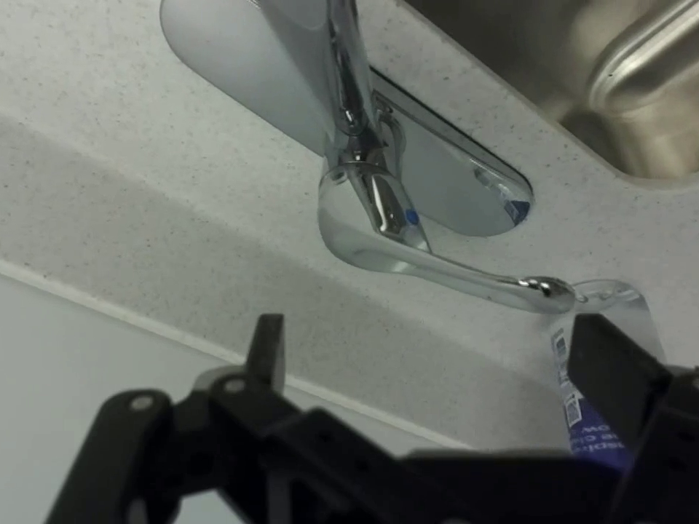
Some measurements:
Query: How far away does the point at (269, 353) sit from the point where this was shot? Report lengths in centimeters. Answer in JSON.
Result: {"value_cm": 12.9}
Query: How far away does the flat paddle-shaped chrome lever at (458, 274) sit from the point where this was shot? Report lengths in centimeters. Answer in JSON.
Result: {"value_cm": 21.8}
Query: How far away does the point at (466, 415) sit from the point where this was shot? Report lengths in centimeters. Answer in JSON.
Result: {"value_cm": 45.2}
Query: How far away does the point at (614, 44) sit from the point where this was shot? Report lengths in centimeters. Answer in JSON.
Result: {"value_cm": 41.4}
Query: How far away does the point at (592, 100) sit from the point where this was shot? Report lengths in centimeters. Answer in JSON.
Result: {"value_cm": 42.3}
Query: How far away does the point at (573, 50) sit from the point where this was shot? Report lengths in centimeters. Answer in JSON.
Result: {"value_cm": 41.9}
